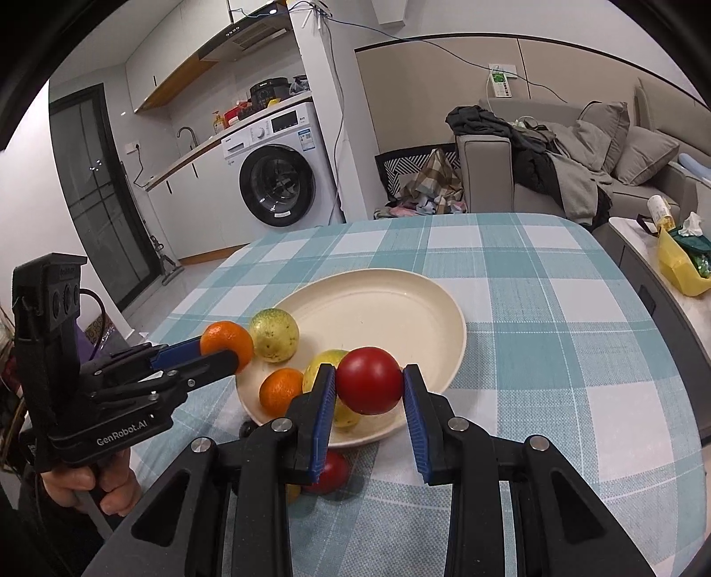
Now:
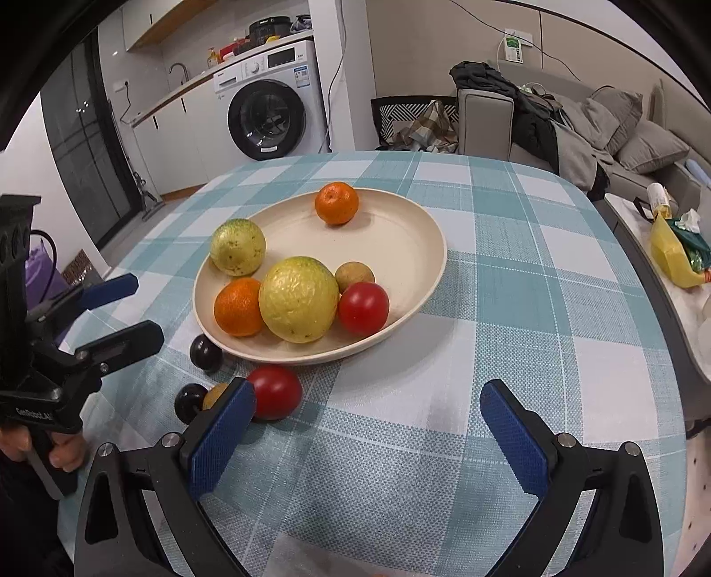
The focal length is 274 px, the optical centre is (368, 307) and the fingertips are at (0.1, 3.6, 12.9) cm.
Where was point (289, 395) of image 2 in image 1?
[337, 472]
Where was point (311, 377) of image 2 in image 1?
[355, 456]
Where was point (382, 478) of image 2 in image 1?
[423, 533]
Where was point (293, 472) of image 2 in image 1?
[345, 534]
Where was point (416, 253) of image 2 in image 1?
[437, 328]
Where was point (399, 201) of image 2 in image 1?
[416, 279]
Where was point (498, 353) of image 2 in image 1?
[518, 416]
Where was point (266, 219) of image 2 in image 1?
[295, 303]
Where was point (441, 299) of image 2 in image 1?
[465, 373]
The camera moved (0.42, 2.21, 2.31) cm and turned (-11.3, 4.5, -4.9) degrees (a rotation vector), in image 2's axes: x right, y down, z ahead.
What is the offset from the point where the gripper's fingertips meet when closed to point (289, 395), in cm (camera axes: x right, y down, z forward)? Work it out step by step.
Match in image 1: (337, 472)
Lens distortion: large, but it mostly cancels out here
Corrected for the turn = (337, 472) rotated by (11.3, -4.5, 4.9) degrees = (308, 403)
Shift in x = 308 − 289 = 19 px
Pixels from centre = 308 − 368 = -60 px
Depth = (focal length × move right − pixels from centre × move ahead) / shift = (274 × 0.42 − (-60) × 2.31) / 19 = (115.08 − (-138.6)) / 19 = 253.68 / 19 = 13.4 cm
Right of the camera ≈ -4.1 cm
Down from the camera ≈ 4.6 cm
From the fingertips = (right, down, depth) − fingertips = (-4.1, 4.6, 13.4) − (0.1, 3.6, 12.9) = (-4.2, 1.0, 0.5) cm
Would closing now pinch that exact spot? maybe
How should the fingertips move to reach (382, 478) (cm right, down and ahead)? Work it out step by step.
Match in image 1: (423, 533)
Lens distortion: too large to triangulate
Depth by eye ≈ 11.8 cm
Right of the camera ≈ 0.7 cm
Down from the camera ≈ 8.6 cm
From the fingertips = (right, down, depth) − fingertips = (0.7, 8.6, 11.8) − (0.1, 3.6, 12.9) = (0.6, 5.0, -1.1) cm
Would closing now pinch that exact spot? no
